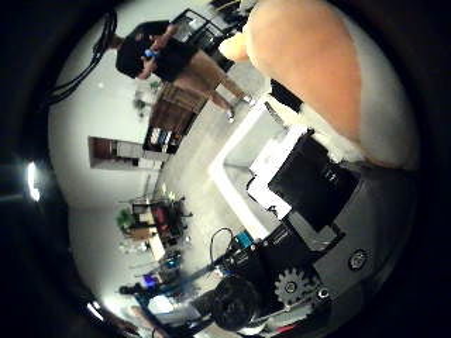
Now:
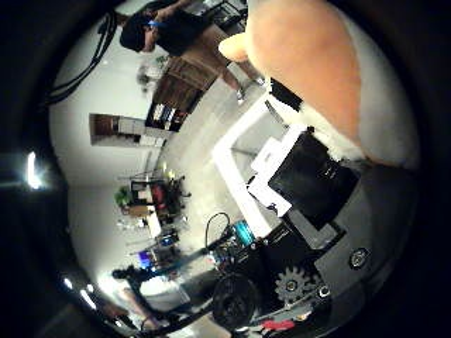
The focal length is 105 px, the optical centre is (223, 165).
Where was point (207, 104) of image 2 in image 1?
[201, 126]
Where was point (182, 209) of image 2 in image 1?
[184, 229]
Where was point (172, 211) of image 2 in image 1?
[175, 233]
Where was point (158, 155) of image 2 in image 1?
[157, 178]
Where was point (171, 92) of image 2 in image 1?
[166, 116]
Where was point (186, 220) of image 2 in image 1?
[190, 240]
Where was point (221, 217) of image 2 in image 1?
[224, 232]
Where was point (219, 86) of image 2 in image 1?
[210, 108]
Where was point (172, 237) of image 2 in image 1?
[177, 259]
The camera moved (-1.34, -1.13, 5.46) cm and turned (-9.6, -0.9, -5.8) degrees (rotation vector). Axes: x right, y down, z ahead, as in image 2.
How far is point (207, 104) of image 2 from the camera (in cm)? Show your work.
In image 1: (201, 126)
Lens distortion: too large to triangulate
Depth ~ 172.2 cm
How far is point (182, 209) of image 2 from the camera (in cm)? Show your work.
In image 1: (184, 229)
Lens distortion: too large to triangulate
Depth ~ 211.4 cm
